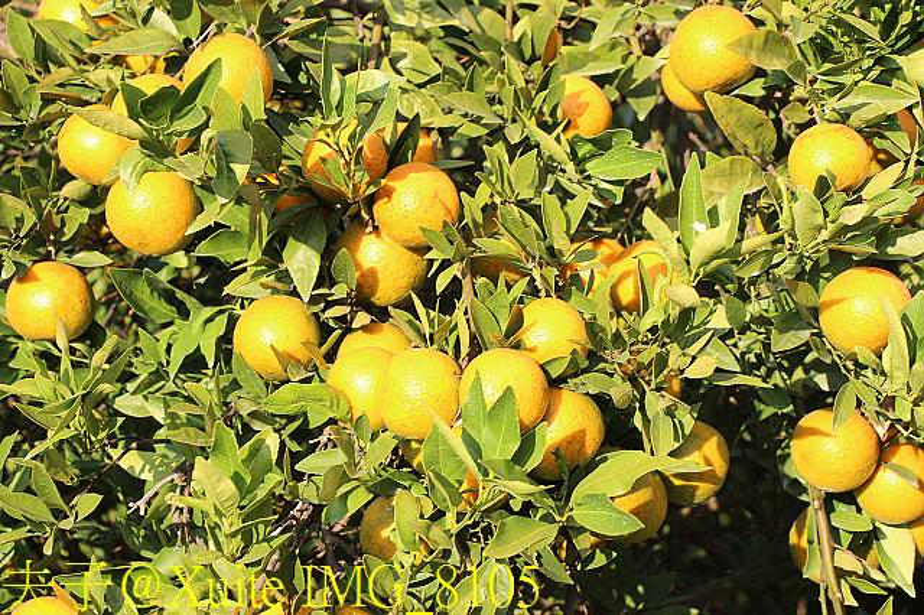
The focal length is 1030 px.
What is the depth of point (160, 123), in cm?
63.6
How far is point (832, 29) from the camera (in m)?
0.783
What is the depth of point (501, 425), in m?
0.603
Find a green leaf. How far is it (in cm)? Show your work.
Position in the image: (692, 205)
Opposite edges: (689, 253), (693, 153)
Apparent size = √((693 - 689)² + (253 - 153)²) = 100 px
True size ≈ 6.6 cm
Depth = focal length · true size / apparent size = 1030 · 6.6 / 100 = 68.0 cm
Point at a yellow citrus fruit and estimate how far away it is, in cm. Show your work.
Position in the image: (381, 266)
Opposite edges: (342, 233), (415, 290)
Apparent size = √((415 - 342)² + (290 - 233)²) = 93 px
True size ≈ 6.5 cm
Depth = focal length · true size / apparent size = 1030 · 6.5 / 93 = 72.0 cm
